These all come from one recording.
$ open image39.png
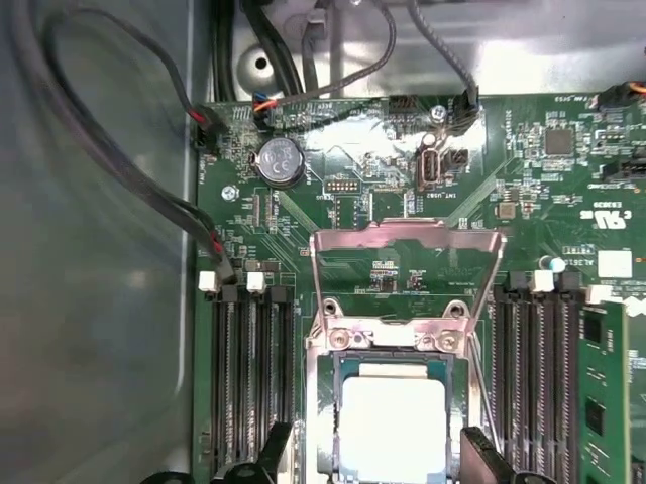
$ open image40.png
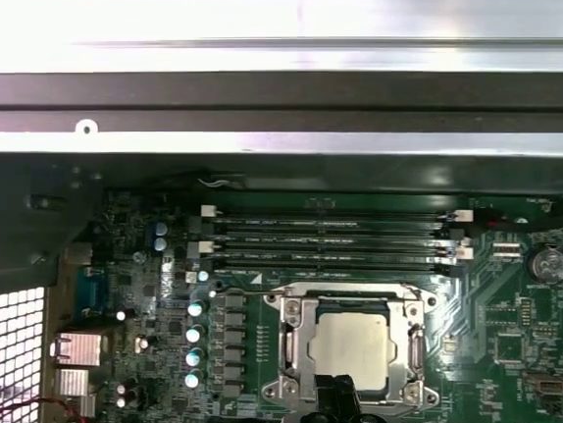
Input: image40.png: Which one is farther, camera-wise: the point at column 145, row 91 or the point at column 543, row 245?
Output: the point at column 543, row 245
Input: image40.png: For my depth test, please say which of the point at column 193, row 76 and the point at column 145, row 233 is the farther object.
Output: the point at column 145, row 233
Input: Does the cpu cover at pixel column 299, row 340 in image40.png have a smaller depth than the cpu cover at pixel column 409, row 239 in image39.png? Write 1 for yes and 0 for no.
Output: 0
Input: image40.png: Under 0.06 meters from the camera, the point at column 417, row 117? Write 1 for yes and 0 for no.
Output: 0
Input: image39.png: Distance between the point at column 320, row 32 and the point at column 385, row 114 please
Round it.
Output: roughly 0.06 meters
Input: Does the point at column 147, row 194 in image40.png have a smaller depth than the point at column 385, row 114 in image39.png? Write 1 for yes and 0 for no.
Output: 0
